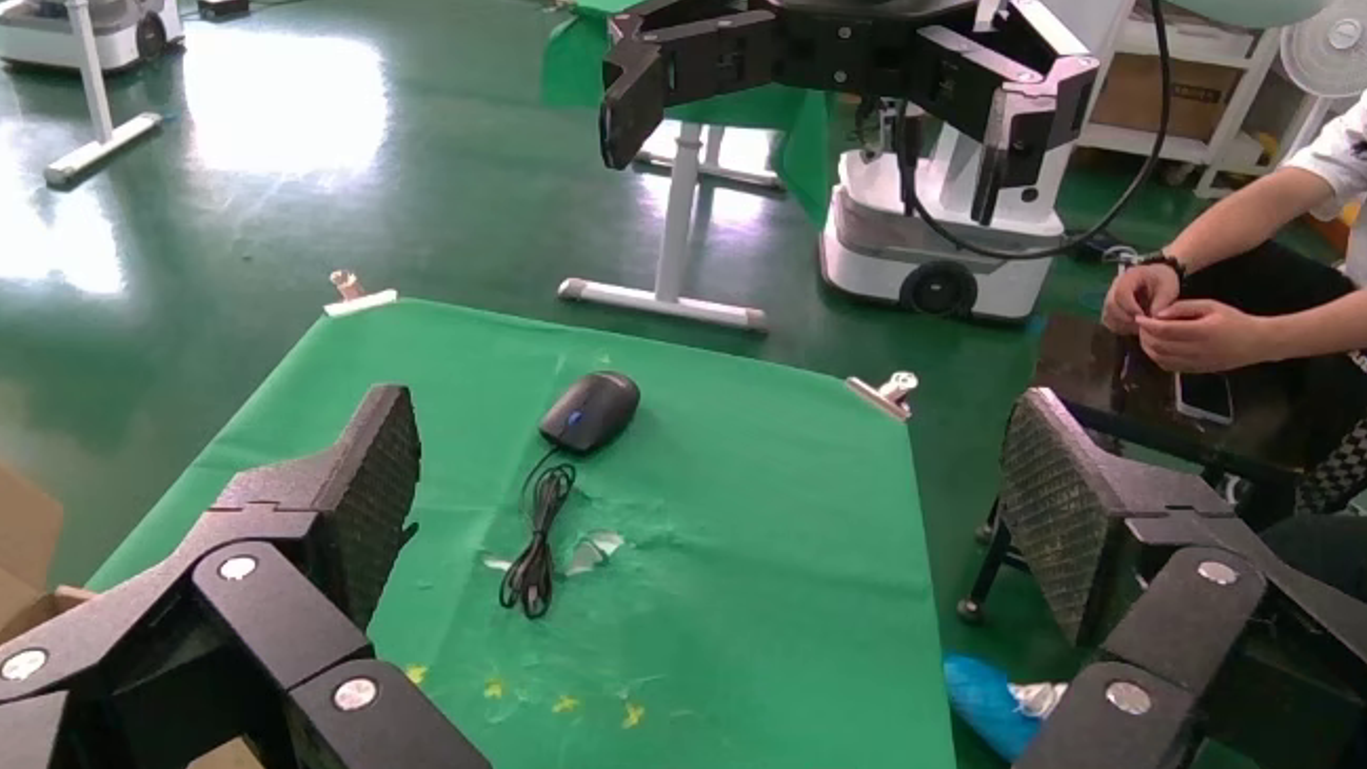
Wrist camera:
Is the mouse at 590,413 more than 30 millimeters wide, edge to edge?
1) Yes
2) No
1) Yes
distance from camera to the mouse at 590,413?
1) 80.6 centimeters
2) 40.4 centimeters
1) 80.6 centimeters
